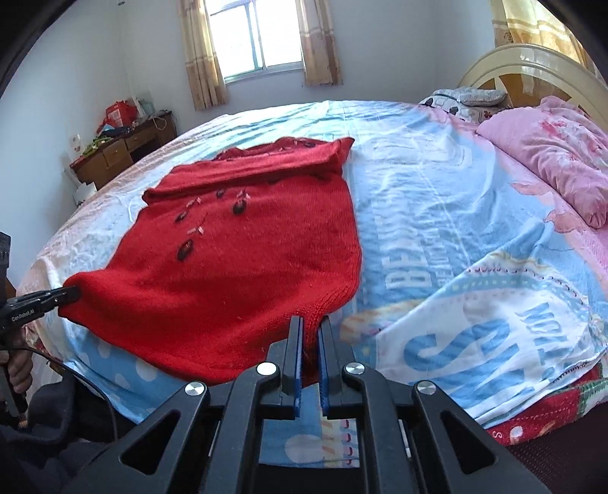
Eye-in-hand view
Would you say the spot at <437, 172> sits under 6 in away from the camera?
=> No
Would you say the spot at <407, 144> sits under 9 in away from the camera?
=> No
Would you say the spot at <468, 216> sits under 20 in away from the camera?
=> Yes
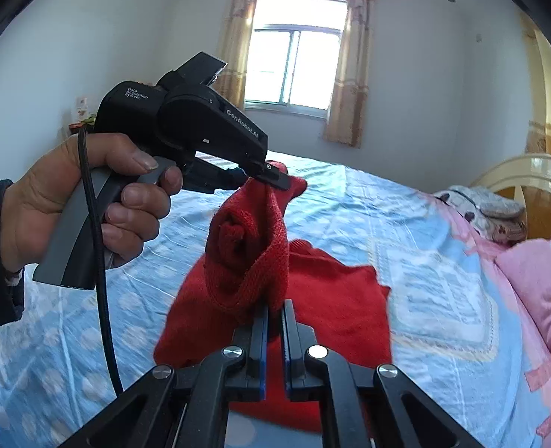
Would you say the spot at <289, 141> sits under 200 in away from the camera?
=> Yes
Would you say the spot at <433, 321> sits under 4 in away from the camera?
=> No
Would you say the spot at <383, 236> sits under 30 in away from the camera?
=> Yes
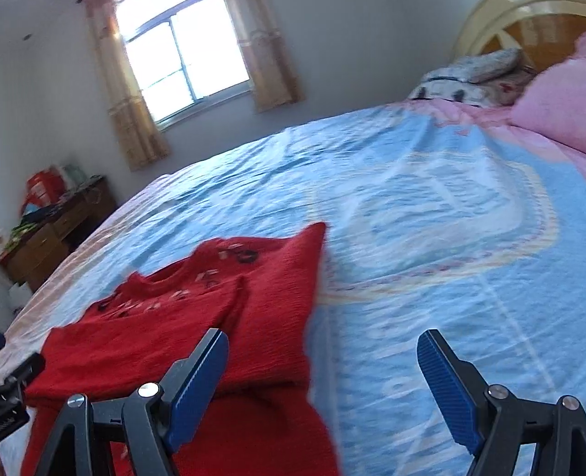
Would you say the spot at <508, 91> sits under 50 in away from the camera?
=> Yes
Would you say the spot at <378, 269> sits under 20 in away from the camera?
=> Yes
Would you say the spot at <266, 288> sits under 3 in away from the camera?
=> No
